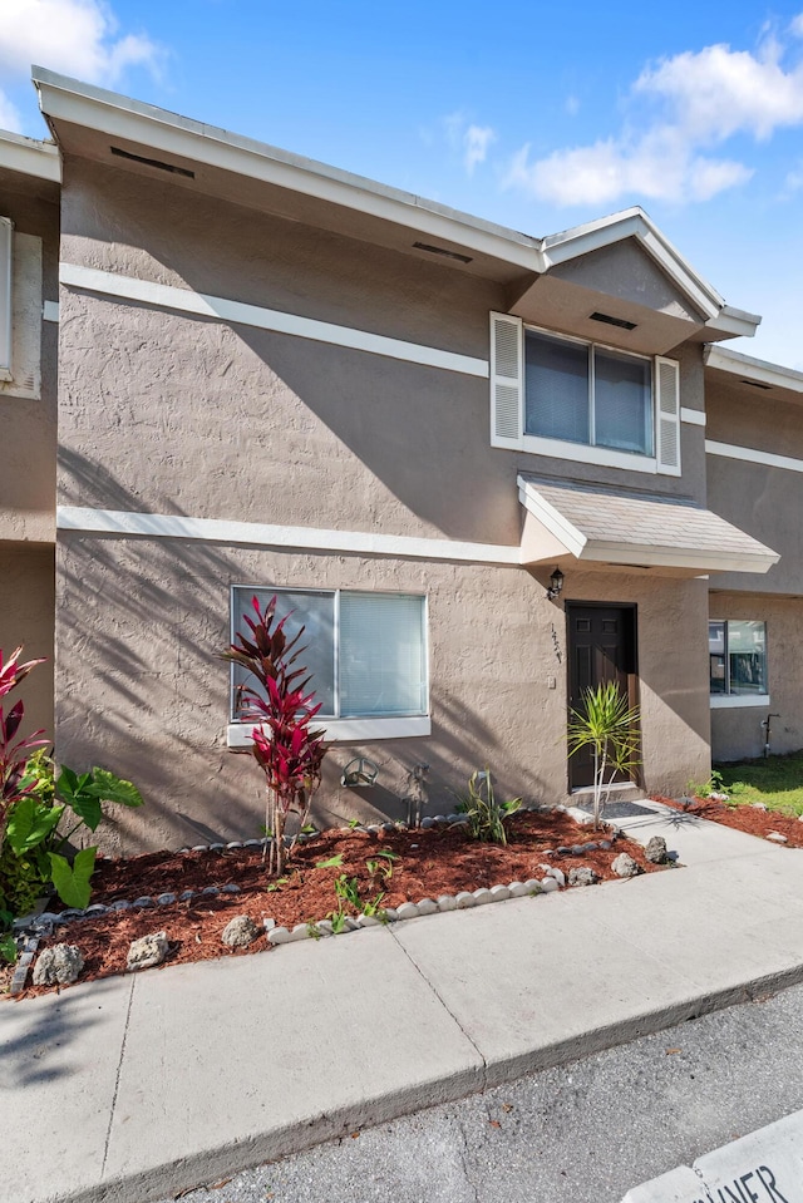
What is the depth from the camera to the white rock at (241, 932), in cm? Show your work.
Edges: (253, 920), (225, 947)
Real size across the line of sight ≈ 26.4 cm
Apparent size = √((253 − 225)² + (947 − 920)²) = 39 px
Focal length ≈ 610 px
Depth = focal length × real size ÷ apparent size = 610 × 26.4 ÷ 39 = 412.9 cm
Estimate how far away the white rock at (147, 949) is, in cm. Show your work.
Edges: (126, 958), (169, 946)
Real size across the line of sight ≈ 28.5 cm
Apparent size = √((169 − 126)² + (958 − 946)²) = 45 px
Depth = focal length × real size ÷ apparent size = 610 × 28.5 ÷ 45 = 386.3 cm
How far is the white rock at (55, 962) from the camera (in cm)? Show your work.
Edges: (34, 965), (84, 965)
Real size across the line of sight ≈ 30.1 cm
Apparent size = 84 − 34 = 50 px
Depth = focal length × real size ÷ apparent size = 610 × 30.1 ÷ 50 = 367.2 cm
